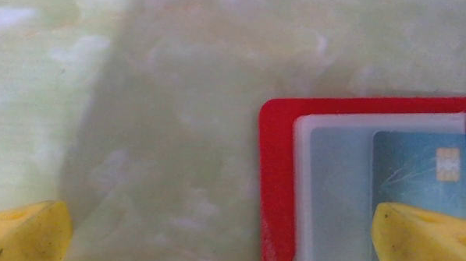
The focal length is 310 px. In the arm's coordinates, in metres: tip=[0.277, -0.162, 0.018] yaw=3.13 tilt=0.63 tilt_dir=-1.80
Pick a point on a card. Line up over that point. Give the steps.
Card: at (415, 158)
Where the gripper would land: (216, 195)
Error right in the image: about 0.066 m
Error up in the image: about 0.013 m
Image right, in the arm's axes = (cos(yaw), sin(yaw)) = (cos(3.13), sin(3.13)) = (-1.000, 0.012)
Image up, in the arm's axes = (-sin(yaw), cos(yaw)) = (-0.012, -1.000)
Move = error right * image right + error up * image up = 0.066 * (-1.000, 0.012) + 0.013 * (-0.012, -1.000) = (-0.066, -0.012) m
Target = tip + move = (0.277, -0.162) + (-0.066, -0.012) = (0.211, -0.174) m
Distance to move = sqrt((-0.066)^2 + (-0.012)^2) = 0.067 m
Lined up already (within 0.02 m)? 0.067 >= 0.02, so no
